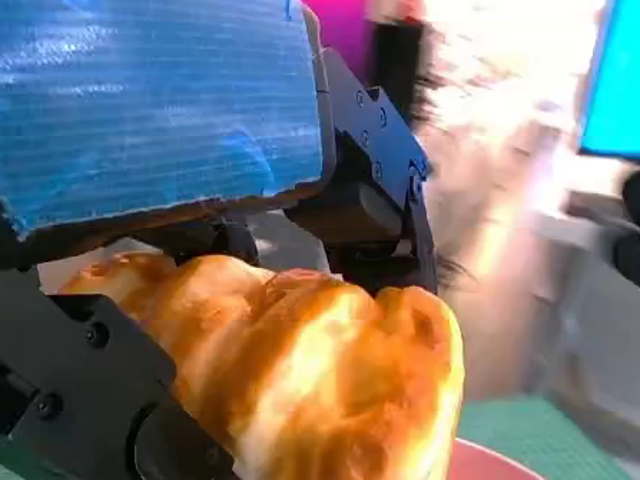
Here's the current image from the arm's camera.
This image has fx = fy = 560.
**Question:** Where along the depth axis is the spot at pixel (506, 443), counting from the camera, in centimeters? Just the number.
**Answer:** 46.5

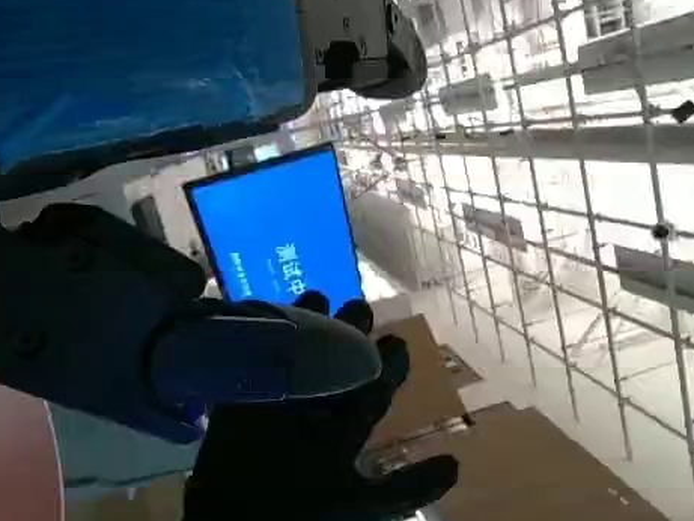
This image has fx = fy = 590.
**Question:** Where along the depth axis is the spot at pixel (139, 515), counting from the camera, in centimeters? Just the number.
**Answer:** 279.9

